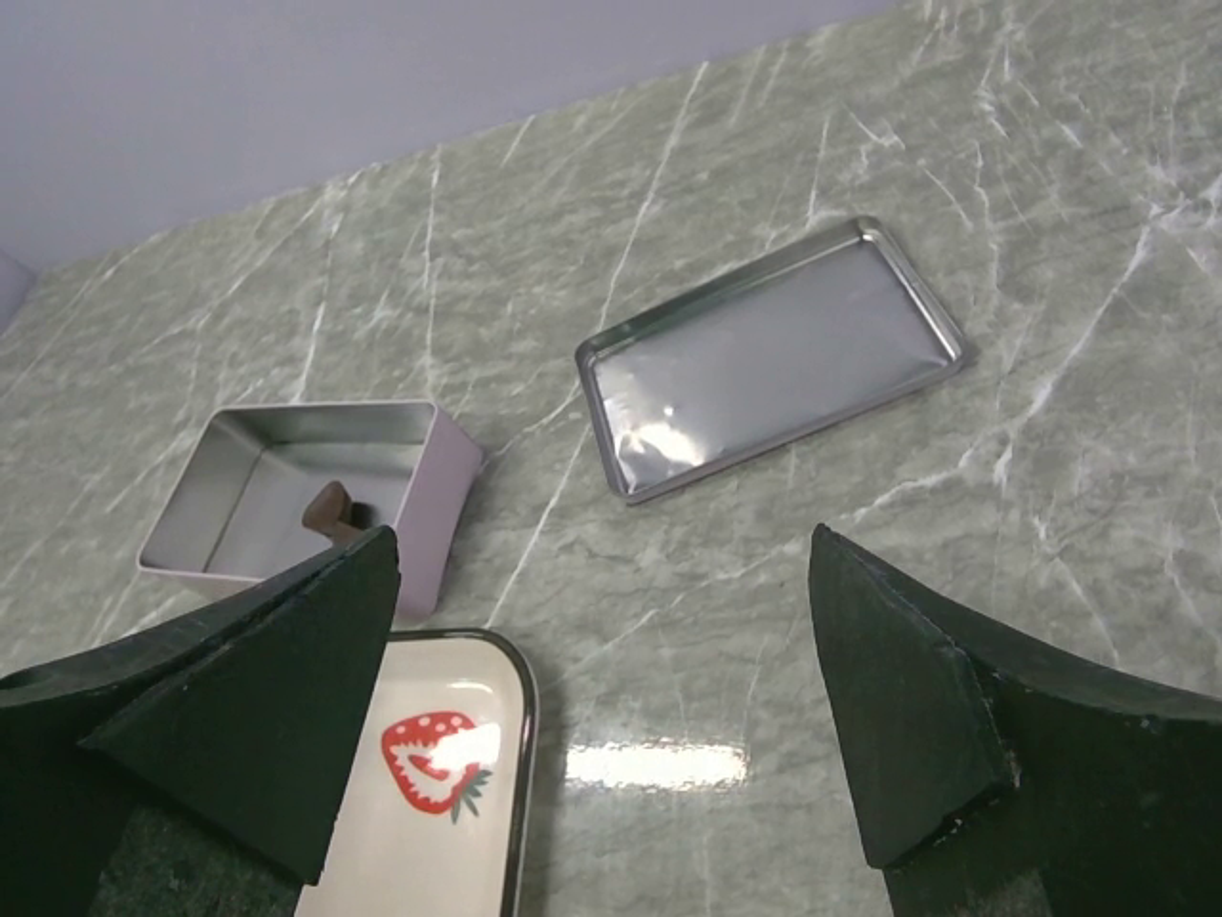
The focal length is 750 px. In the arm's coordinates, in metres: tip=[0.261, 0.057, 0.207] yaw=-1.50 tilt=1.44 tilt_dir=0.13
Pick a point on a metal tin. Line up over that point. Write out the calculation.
Metal tin: pixel (825, 329)
Where the gripper would land: (801, 739)
Error right in the image ≈ 0.037 m
Error up in the image ≈ 0.211 m
Image right, in the arm's axes = (cos(yaw), sin(yaw)) = (cos(-1.50), sin(-1.50)) = (0.071, -0.997)
Image up, in the arm's axes = (-sin(yaw), cos(yaw)) = (0.997, 0.071)
Move = error right × image right + error up × image up = 0.037 × (0.071, -0.997) + 0.211 × (0.997, 0.071) = (0.213, -0.022) m
Target = tip + move = (0.261, 0.057) + (0.213, -0.022) = (0.474, 0.035) m
Length of the move = √(0.213² + (-0.022)²) = 0.214 m
Lined up before the move (within 0.02 m)? 0.214 ≥ 0.02, so no
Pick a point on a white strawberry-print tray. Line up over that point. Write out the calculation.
White strawberry-print tray: pixel (430, 826)
Where the gripper would land: (801, 739)
Error right in the image ≈ -0.174 m
Error up in the image ≈ -0.030 m
Image right, in the arm's axes = (cos(yaw), sin(yaw)) = (cos(-1.50), sin(-1.50)) = (0.071, -0.997)
Image up, in the arm's axes = (-sin(yaw), cos(yaw)) = (0.997, 0.071)
Move = error right × image right + error up × image up = -0.174 × (0.071, -0.997) + (-0.030) × (0.997, 0.071) = (-0.042, 0.171) m
Target = tip + move = (0.261, 0.057) + (-0.042, 0.171) = (0.219, 0.228) m
Length of the move = √((-0.042)² + 0.171²) = 0.176 m
Lined up before the move (within 0.02 m)? 0.176 ≥ 0.02, so no
